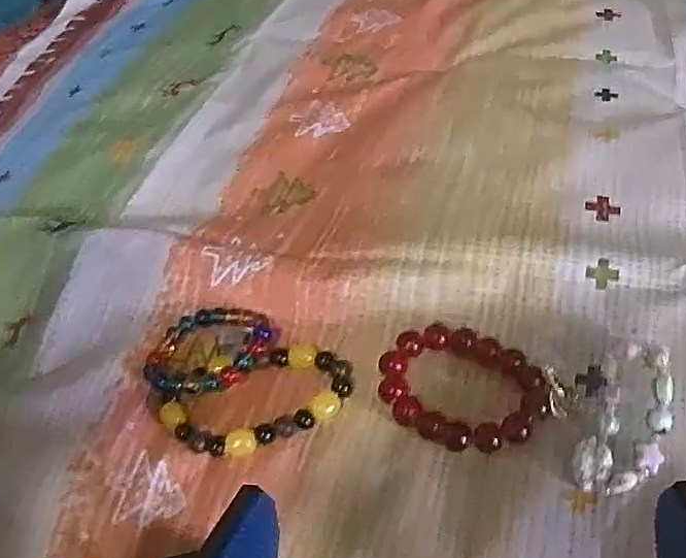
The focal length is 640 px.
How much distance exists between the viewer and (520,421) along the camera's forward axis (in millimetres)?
255

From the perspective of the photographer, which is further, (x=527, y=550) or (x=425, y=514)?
(x=425, y=514)

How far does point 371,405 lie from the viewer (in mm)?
283

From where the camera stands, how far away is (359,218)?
0.354 m

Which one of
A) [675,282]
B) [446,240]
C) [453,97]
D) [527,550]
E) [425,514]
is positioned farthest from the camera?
[453,97]

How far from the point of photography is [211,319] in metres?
0.329

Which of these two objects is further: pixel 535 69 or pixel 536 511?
pixel 535 69

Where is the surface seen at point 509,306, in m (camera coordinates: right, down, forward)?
(0.080, 0.013, 0.297)

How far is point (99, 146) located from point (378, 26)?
0.242 m

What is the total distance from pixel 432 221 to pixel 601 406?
0.445ft

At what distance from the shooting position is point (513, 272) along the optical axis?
0.302 meters

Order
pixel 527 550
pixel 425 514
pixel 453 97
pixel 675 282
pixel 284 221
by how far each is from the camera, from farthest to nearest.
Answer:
pixel 453 97, pixel 284 221, pixel 675 282, pixel 425 514, pixel 527 550

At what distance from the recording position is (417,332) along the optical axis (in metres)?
0.299

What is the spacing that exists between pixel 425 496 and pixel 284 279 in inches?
5.35

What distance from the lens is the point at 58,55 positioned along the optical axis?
61.3 centimetres

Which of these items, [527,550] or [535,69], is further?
[535,69]

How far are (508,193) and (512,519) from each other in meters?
0.185

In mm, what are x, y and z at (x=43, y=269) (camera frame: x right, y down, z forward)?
(-194, -10, 376)

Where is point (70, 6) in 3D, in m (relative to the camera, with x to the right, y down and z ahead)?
(-0.356, -0.340, 0.694)

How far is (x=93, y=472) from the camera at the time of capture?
0.278 meters

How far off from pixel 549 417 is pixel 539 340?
0.040 meters

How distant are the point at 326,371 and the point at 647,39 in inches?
14.30

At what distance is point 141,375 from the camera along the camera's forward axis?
31.3 cm
